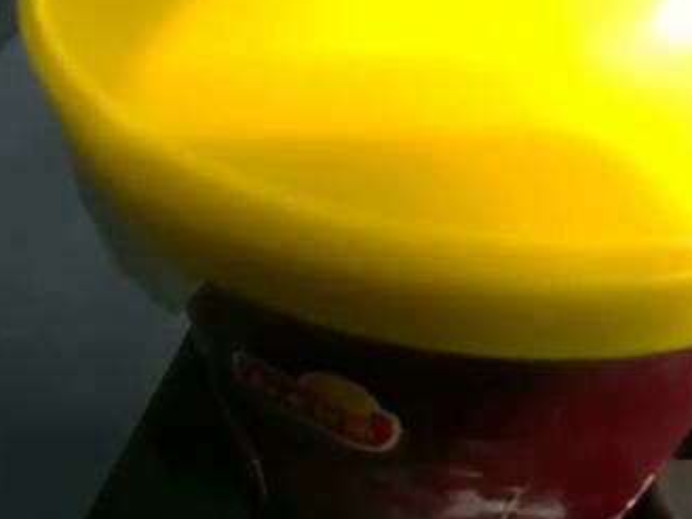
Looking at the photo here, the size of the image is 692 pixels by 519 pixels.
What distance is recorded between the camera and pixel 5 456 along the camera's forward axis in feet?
0.771

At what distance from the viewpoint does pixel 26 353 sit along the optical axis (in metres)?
0.259

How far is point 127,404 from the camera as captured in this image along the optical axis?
0.248m

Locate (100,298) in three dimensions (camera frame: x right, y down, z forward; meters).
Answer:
(-0.097, 0.016, 0.275)

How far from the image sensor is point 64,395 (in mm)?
249

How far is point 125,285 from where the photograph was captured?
0.915ft

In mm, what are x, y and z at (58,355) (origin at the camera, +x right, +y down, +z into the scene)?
(-107, 36, 259)

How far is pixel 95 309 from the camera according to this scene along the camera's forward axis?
272 millimetres

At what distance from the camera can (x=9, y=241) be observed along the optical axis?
11.45 inches

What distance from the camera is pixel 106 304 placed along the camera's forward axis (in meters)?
0.273

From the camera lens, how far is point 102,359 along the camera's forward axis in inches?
10.18
